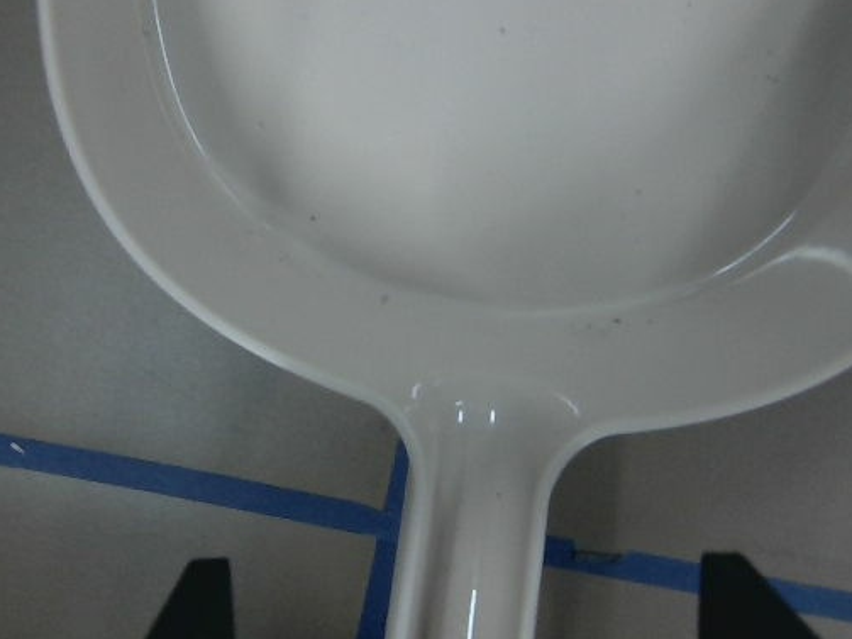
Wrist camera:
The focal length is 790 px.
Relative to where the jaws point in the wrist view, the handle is 0.024 metres up.
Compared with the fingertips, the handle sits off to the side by 0.006 metres right.
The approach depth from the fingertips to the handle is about 0.012 metres.
